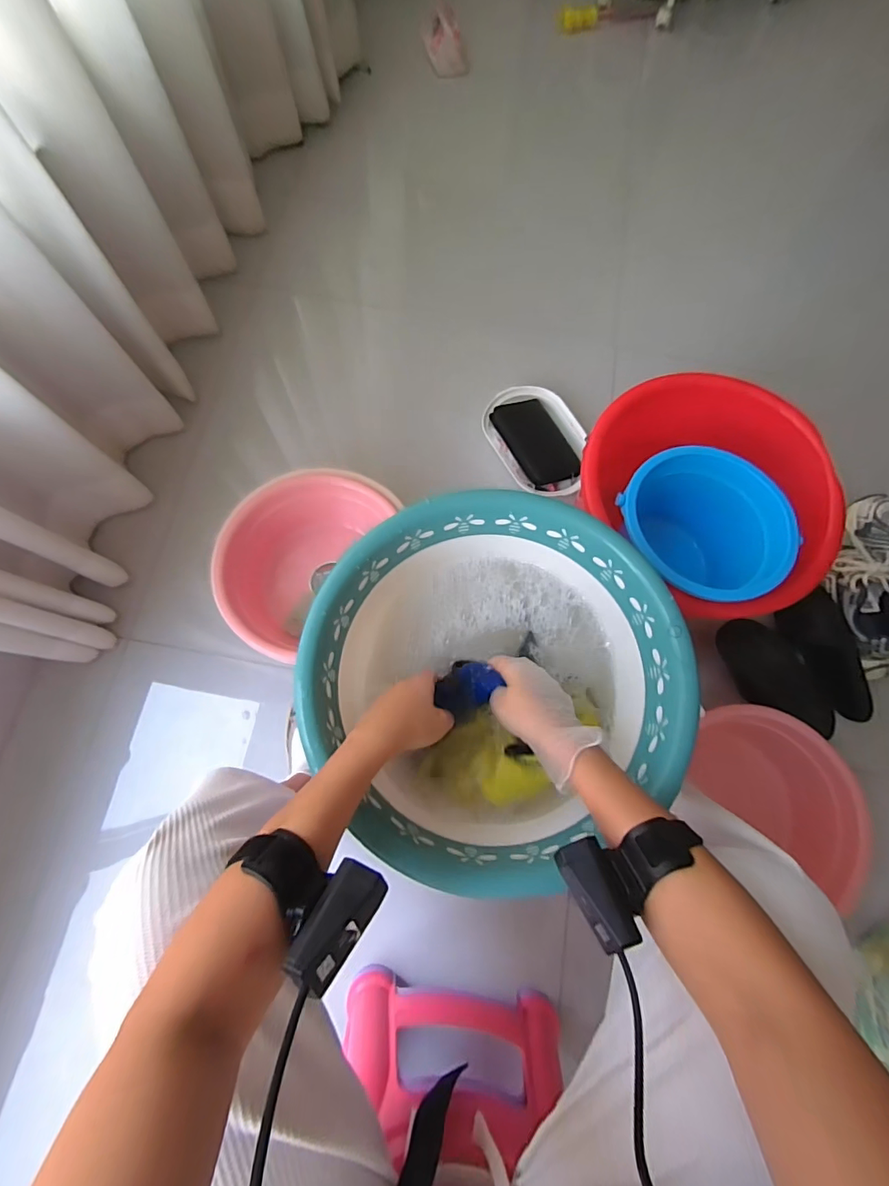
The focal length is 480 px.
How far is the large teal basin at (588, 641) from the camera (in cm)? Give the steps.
Edges: (292, 694), (700, 694)
Physical size: about 43.0 cm
Size in pixels = 700 - 292 = 408 px
Depth = focal length * physical size / size in pixels = 480 * 43.0 / 408 = 50.6 cm
